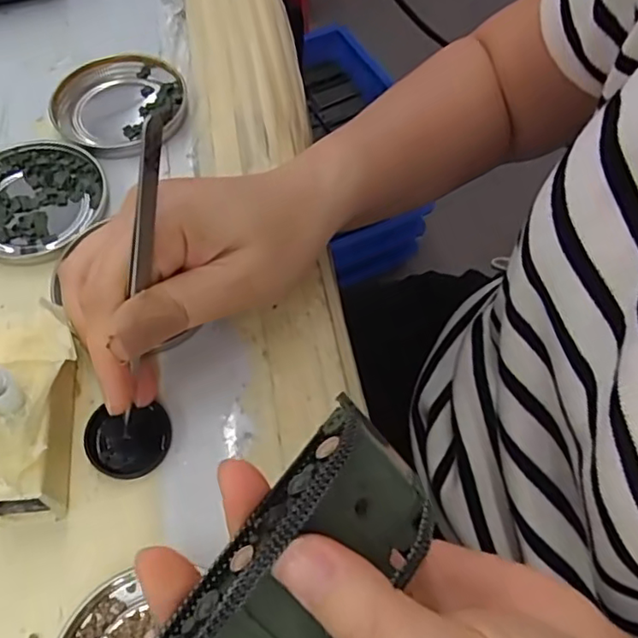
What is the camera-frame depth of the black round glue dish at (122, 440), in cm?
25.3
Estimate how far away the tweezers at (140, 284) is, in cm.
22.5
